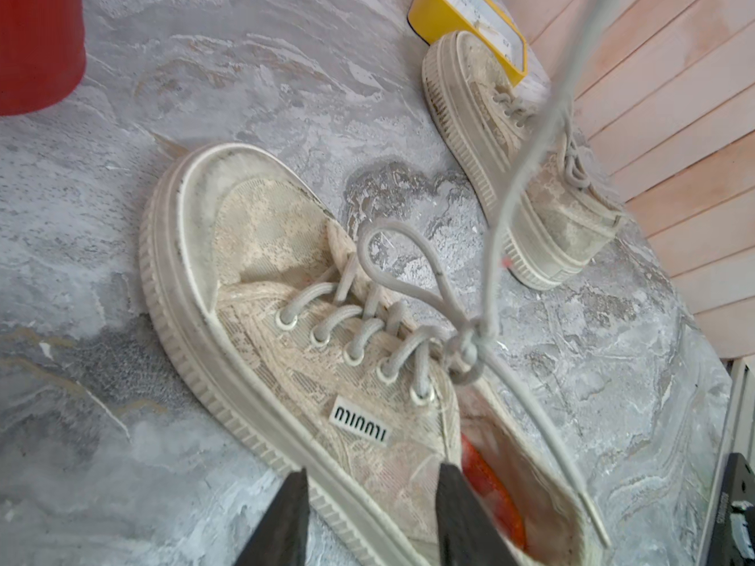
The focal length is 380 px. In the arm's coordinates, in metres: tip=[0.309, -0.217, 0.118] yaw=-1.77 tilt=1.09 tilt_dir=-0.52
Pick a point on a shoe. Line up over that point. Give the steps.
Shoe: at (567, 221)
Going straight down, the gripper lands at: (256, 493)
Gap right in the picture ≈ 0.202 m
Gap up in the picture ≈ 0.176 m
Picture right, in the arm's axes = (cos(yaw), sin(yaw)) = (cos(-1.77), sin(-1.77)) = (-0.198, -0.980)
Picture up, in the arm's axes = (-sin(yaw), cos(yaw)) = (0.980, -0.198)
Move = gap right × picture right + gap up × picture up = 0.202 × (-0.198, -0.980) + 0.176 × (0.980, -0.198) = (0.132, -0.233) m
Goal = tip + move = (0.309, -0.217) + (0.132, -0.233) = (0.441, -0.450) m
Length of the move = √(0.132² + (-0.233)²) = 0.268 m
Lined up before moving (within 0.02 m)? 0.268 ≥ 0.02, so no
